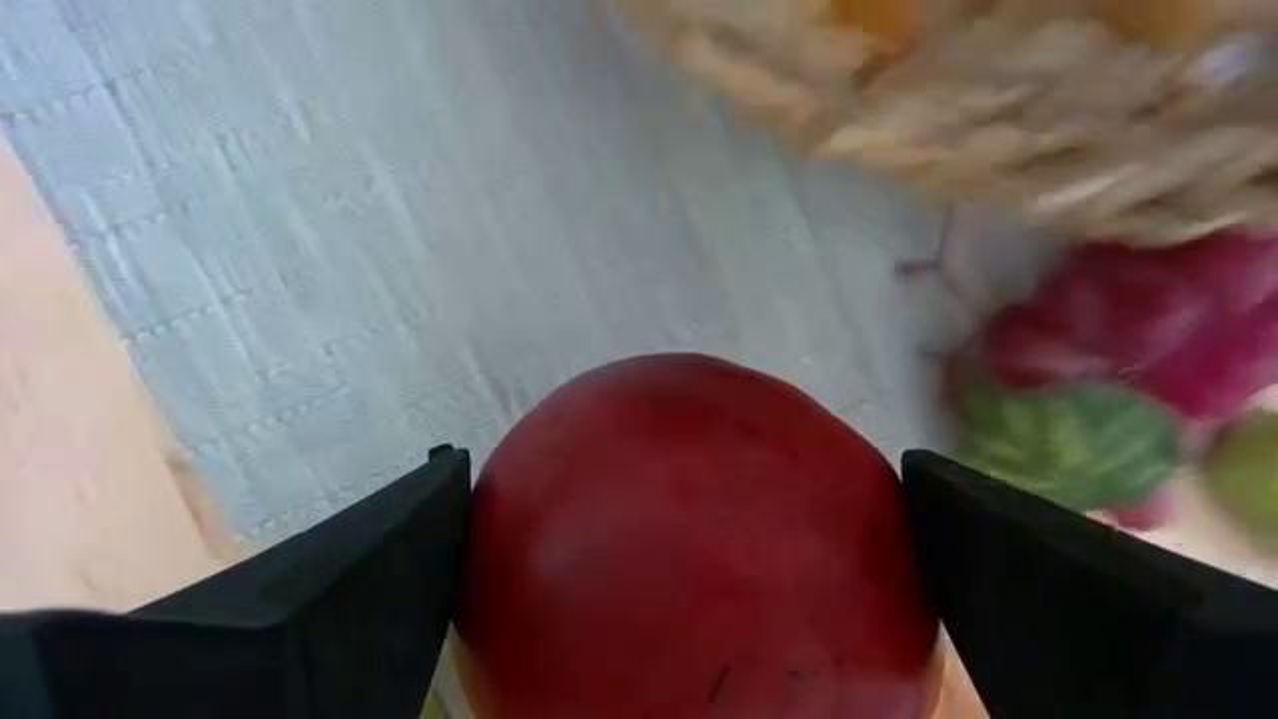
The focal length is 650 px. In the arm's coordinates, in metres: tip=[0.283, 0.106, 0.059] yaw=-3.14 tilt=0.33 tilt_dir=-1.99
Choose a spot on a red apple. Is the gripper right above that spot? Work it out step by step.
Red apple: pixel (689, 522)
Spot straight below the gripper: (697, 474)
Error right in the image ≈ -0.007 m
Error up in the image ≈ 0.000 m
Image right, in the arm's axes = (cos(yaw), sin(yaw)) = (cos(-3.14), sin(-3.14)) = (-1.000, -0.002)
Image up, in the arm's axes = (-sin(yaw), cos(yaw)) = (0.002, -1.000)
Move = error right × image right + error up × image up = -0.007 × (-1.000, -0.002) + 0.000 × (0.002, -1.000) = (0.007, 0.000) m
Goal = tip + move = (0.283, 0.106) + (0.007, 0.000) = (0.290, 0.106) m
Distance to move = √(0.007² + 0.000²) = 0.007 m
Lined up (within 0.02 m)? 0.007 < 0.02, so yes
